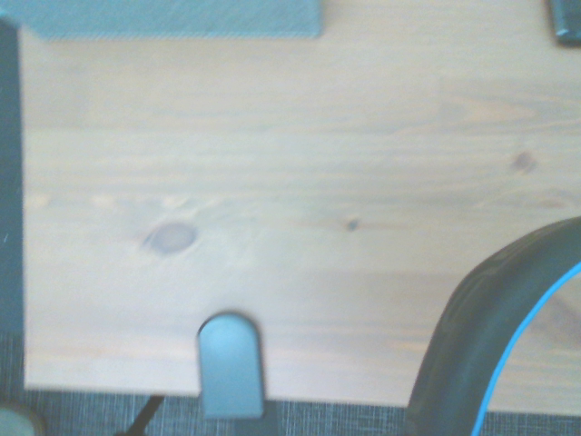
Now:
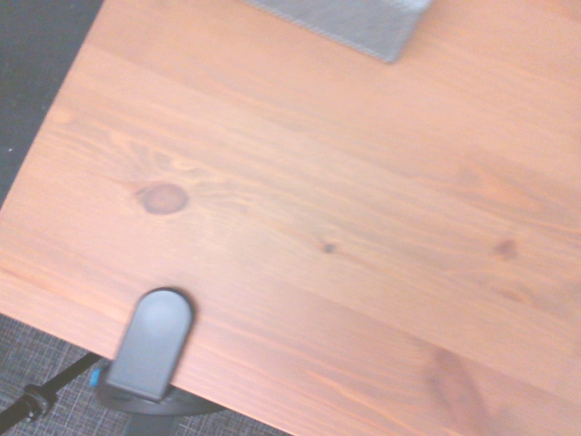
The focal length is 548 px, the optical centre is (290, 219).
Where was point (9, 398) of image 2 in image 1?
out of view
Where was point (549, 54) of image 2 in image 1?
out of view
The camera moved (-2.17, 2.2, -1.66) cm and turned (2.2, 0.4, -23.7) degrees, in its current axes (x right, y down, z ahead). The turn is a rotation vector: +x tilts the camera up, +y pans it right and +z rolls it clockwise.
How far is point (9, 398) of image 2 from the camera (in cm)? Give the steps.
In image 1: out of view, so can't triangulate
Estimated depth ≈ 113.9 cm
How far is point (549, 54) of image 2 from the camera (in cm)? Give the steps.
In image 1: out of view, so can't triangulate
Estimated depth ≈ 36.4 cm
